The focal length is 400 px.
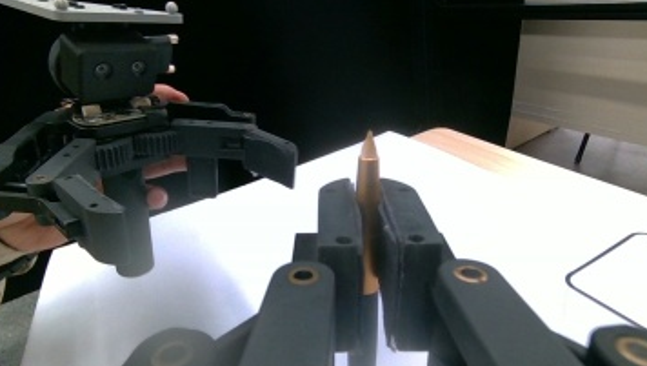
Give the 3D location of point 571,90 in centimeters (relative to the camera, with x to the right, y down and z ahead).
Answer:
(93.4, -34.9, 146.4)

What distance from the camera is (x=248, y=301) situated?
1.136 ft

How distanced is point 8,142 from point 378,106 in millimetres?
1378

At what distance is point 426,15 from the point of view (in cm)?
138.7

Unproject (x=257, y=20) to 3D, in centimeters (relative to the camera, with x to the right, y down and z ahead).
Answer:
(-19.8, -48.6, 119.4)

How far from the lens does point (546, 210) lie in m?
0.389

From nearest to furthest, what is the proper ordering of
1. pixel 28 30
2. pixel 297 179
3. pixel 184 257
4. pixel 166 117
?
pixel 166 117, pixel 184 257, pixel 297 179, pixel 28 30

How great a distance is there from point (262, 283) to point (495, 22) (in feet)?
3.872

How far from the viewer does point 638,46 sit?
1.223m

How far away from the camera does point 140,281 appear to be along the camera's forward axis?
1.310ft

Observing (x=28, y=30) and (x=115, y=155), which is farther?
(x=28, y=30)

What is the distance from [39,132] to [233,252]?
0.241 metres

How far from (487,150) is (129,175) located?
0.485 meters

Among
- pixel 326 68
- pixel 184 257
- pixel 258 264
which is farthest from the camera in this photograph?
pixel 326 68

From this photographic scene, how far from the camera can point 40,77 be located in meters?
1.035

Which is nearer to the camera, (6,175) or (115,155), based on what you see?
(6,175)

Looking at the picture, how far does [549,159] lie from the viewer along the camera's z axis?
178.6cm

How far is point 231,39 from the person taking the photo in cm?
117.3

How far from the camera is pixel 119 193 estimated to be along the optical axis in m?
0.241

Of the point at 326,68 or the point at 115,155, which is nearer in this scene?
the point at 115,155

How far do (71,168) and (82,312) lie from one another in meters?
0.263

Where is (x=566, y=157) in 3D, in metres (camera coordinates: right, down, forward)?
(1.106, -0.116, 1.771)

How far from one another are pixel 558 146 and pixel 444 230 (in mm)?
1808
